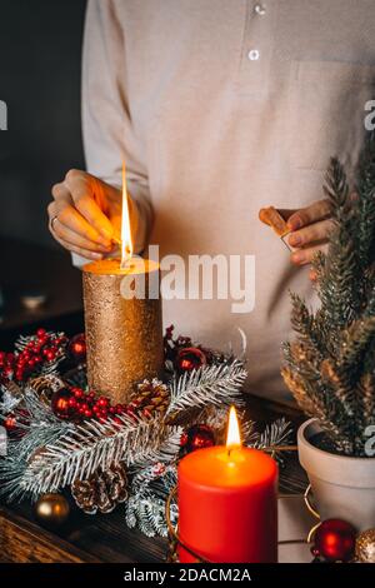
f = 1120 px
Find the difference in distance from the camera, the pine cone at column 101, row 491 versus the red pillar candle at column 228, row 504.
Estimated 6.2 inches.
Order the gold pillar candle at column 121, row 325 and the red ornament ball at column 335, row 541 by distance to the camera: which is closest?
The red ornament ball sits closer.
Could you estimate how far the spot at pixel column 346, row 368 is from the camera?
Its depth is about 32.2 inches.
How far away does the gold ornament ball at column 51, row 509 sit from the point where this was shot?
About 34.7 inches.
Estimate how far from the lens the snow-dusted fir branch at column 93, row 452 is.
About 35.8 inches.
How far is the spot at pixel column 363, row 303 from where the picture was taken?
33.2 inches, roughly.
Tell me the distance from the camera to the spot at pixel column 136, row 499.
Roughly 35.7 inches.
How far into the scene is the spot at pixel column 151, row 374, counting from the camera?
Around 38.8 inches.
